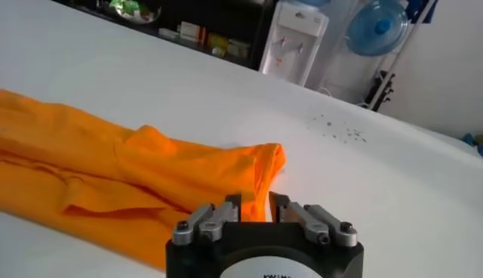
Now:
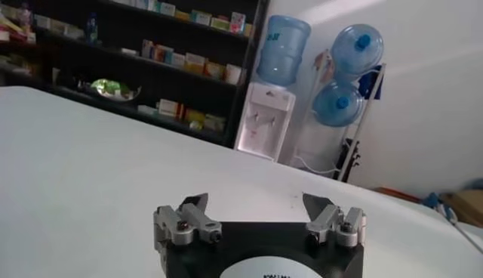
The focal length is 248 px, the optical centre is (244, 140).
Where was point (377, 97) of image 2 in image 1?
[427, 21]
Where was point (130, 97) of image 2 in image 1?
[151, 19]
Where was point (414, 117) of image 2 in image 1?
[468, 47]
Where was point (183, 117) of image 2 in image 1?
[205, 42]
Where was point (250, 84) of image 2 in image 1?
[279, 3]
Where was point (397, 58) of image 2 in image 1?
out of view
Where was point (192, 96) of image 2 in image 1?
[214, 18]
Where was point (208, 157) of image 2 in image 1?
[226, 75]
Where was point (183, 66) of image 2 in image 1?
out of view
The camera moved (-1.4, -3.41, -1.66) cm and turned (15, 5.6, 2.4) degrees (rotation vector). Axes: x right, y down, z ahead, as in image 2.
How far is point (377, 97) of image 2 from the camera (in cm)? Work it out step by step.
Same point in image 1: (427, 21)
Lens distortion: small
With the camera's turn undone = (427, 21) rotated by (-15, -5.6, -2.4) degrees = (376, 92)
Shift in y = 92 − 97 = -5 px, too small to triangulate
Estimated depth ≈ 146.5 cm
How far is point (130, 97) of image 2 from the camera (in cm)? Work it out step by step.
Same point in image 1: (151, 19)
Lens distortion: small
With the camera's turn undone = (151, 19) rotated by (-15, -5.6, -2.4) degrees = (128, 93)
Shift in y = 93 − 97 = -4 px, too small to triangulate
Estimated depth ≈ 192.4 cm
